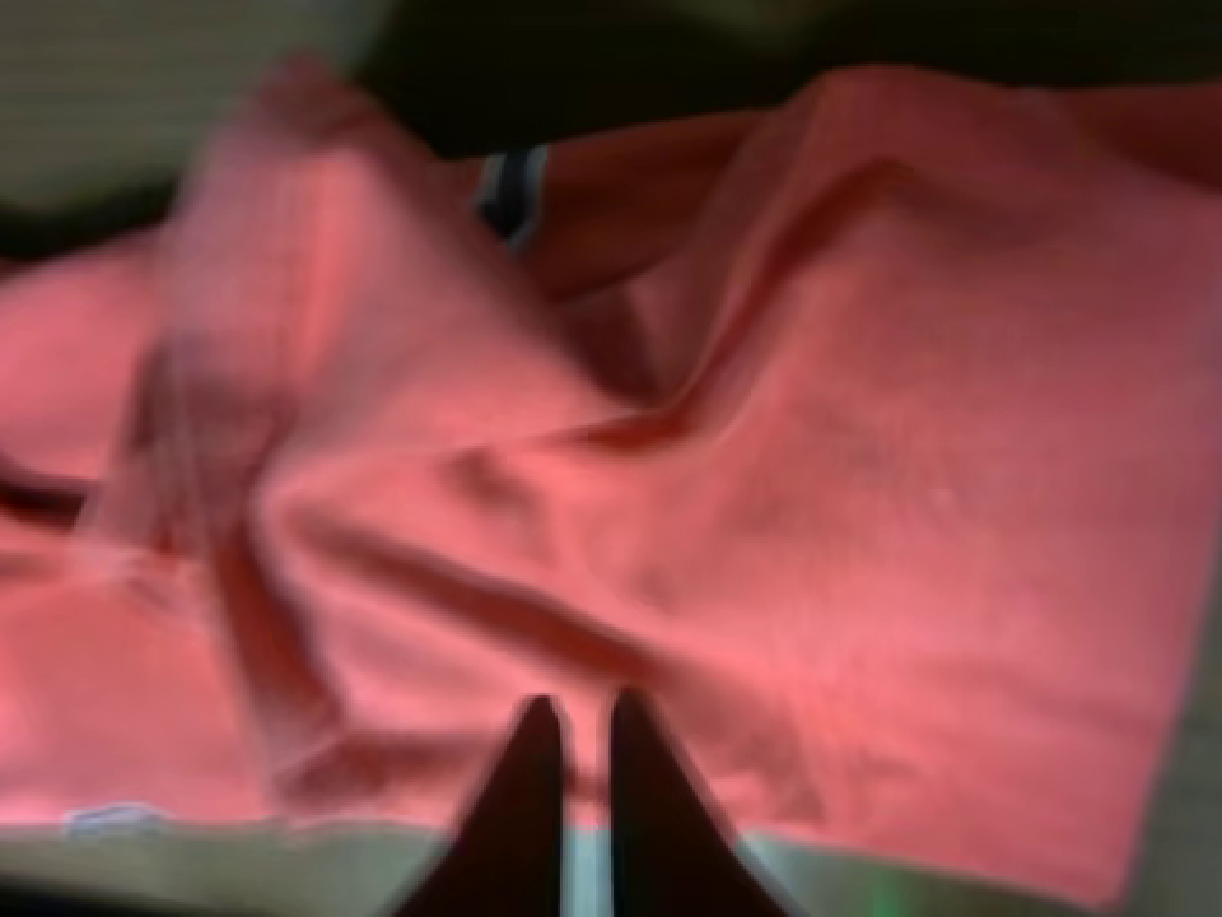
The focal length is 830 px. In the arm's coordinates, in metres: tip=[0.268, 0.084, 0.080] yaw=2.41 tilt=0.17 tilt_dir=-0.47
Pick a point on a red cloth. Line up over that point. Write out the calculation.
Red cloth: at (767, 454)
Going straight down, the gripper lands at: (639, 487)
Error right in the picture: about 0.022 m
Error up in the picture: about 0.009 m
Picture right, in the arm's axes = (cos(yaw), sin(yaw)) = (cos(2.41), sin(2.41)) = (-0.744, 0.668)
Picture up, in the arm's axes = (-sin(yaw), cos(yaw)) = (-0.668, -0.744)
Move = error right * picture right + error up * picture up = 0.022 * (-0.744, 0.668) + 0.009 * (-0.668, -0.744) = (-0.022, 0.008) m
Goal = tip + move = (0.268, 0.084) + (-0.022, 0.008) = (0.246, 0.092) m
Distance to move = sqrt((-0.022)^2 + 0.008^2) = 0.023 m
Lined up before moving (within 0.02 m)? 0.023 >= 0.02, so no
